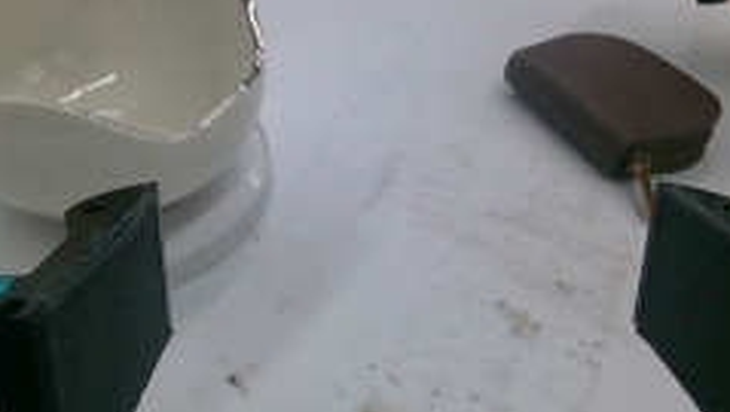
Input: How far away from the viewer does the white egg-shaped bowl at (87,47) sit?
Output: 30.8 cm
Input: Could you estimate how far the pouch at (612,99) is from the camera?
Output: 36.0 cm
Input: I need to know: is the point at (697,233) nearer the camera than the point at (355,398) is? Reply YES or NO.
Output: YES
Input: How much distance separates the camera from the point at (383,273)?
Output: 28.7 cm
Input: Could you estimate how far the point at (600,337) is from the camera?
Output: 27.1 cm
